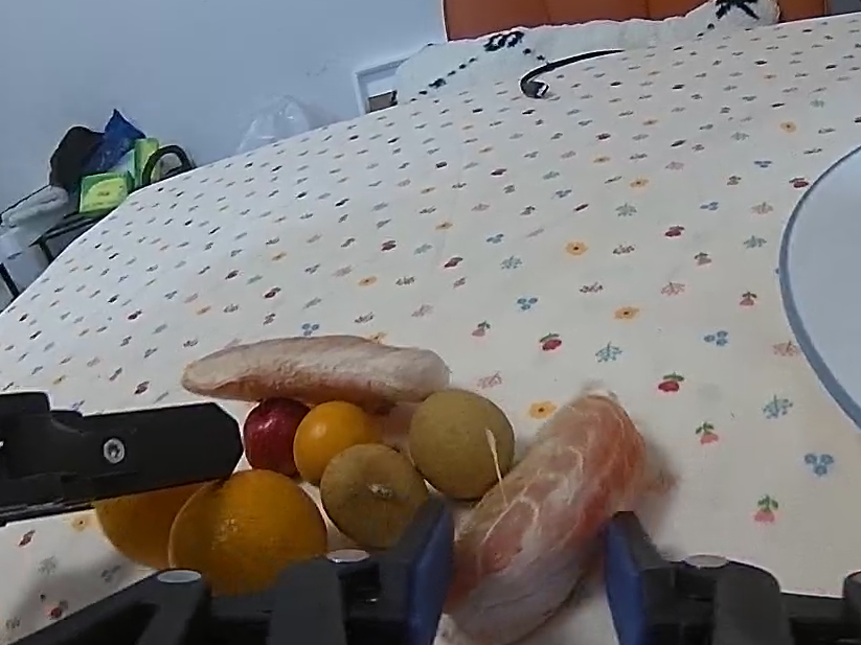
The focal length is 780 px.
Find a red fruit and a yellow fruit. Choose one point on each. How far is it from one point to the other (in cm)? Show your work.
Red fruit: at (270, 425), depth ≈ 21.9 cm
Yellow fruit: at (334, 425), depth ≈ 20.5 cm
Gap in the image plane ≈ 2.3 cm
Depth gap = 21.9 - 20.5 = 1.4 cm
Straight-line distance = √(gap in the image plane² + depth gap²) = √(2.3² + 1.4²) = 2.7 cm
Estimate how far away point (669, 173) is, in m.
0.327
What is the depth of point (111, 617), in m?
0.075
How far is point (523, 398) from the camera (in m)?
0.230
